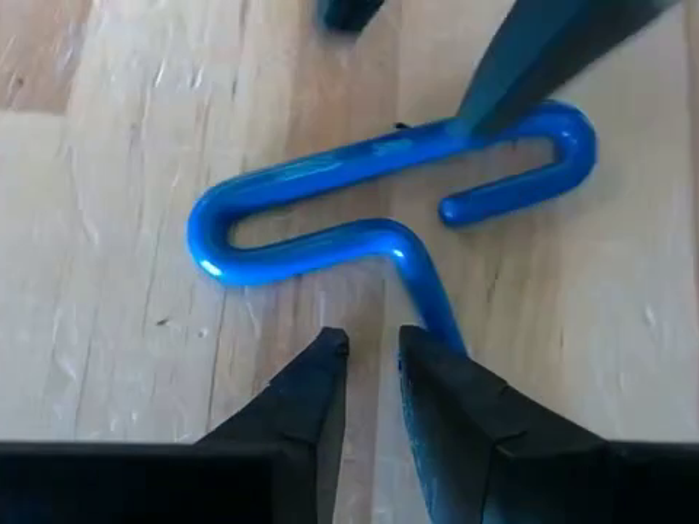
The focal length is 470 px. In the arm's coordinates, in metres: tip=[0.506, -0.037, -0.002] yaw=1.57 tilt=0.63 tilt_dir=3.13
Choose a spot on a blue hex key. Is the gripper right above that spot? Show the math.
Blue hex key: pixel (373, 239)
Going straight down, the gripper lands at: (378, 349)
Error right in the picture: about 0.000 m
Error up in the picture: about 0.026 m
Picture right, in the arm's axes = (cos(yaw), sin(yaw)) = (cos(1.57), sin(1.57)) = (0.001, 1.000)
Picture up, in the arm's axes = (-sin(yaw), cos(yaw)) = (-1.000, 0.001)
Move = error right * picture right + error up * picture up = 0.000 * (0.001, 1.000) + 0.026 * (-1.000, 0.001) = (-0.026, 0.000) m
Target = tip + move = (0.506, -0.037) + (-0.026, 0.000) = (0.480, -0.037) m
Length of the move = sqrt((-0.026)^2 + 0.000^2) = 0.026 m
Lined up (within 0.02 m)? 0.026 >= 0.02, so no
